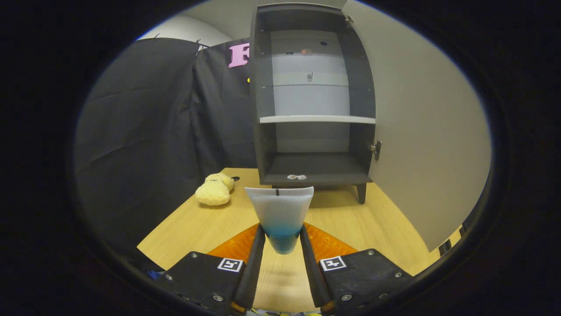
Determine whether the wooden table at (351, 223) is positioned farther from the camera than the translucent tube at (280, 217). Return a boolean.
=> True
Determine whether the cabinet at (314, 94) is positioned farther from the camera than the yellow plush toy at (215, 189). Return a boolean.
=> True
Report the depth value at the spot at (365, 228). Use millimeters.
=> 328 mm.
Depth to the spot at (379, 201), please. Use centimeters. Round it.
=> 44 cm.
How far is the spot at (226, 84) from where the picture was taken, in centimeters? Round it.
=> 77 cm.
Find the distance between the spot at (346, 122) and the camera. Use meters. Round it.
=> 0.56 m.
